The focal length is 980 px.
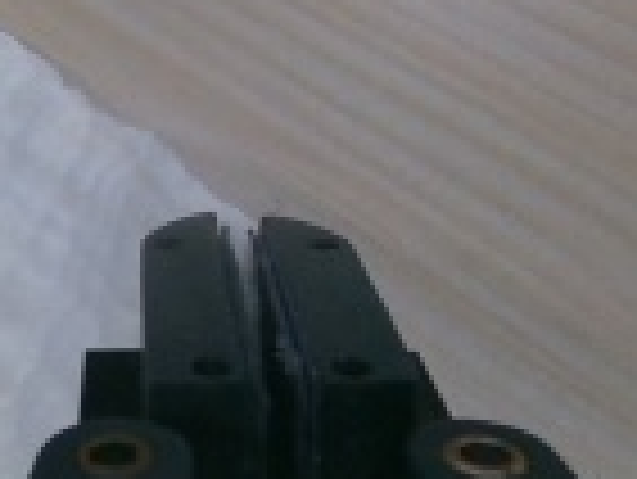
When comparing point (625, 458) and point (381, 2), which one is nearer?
point (625, 458)

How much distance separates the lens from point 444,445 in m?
0.075

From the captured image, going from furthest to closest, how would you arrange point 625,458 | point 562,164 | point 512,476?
point 562,164 > point 625,458 > point 512,476

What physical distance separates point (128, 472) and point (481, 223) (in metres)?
0.085

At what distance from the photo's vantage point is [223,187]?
14.9 centimetres

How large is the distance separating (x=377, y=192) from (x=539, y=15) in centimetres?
4.2

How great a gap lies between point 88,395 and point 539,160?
86 mm

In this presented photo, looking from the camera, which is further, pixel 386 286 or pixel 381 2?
pixel 381 2

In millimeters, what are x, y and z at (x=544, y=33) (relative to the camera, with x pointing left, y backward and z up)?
(-34, -162, 32)

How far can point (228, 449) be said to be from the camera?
0.079 m

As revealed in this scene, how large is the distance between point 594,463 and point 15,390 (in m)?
0.071

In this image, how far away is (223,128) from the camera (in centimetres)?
15.6

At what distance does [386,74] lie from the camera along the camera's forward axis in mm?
160

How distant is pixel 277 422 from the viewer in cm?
8.5

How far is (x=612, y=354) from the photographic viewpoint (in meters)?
0.131

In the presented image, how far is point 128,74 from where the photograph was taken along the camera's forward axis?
16.5 centimetres

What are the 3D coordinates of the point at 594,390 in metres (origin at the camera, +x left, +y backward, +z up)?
(-0.033, -0.128, -0.019)

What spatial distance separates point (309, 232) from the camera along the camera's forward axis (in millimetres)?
105

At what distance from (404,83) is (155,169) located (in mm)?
41

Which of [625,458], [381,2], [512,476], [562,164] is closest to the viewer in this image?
[512,476]

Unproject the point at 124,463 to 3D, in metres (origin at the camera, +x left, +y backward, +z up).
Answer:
(0.015, -0.072, -0.017)
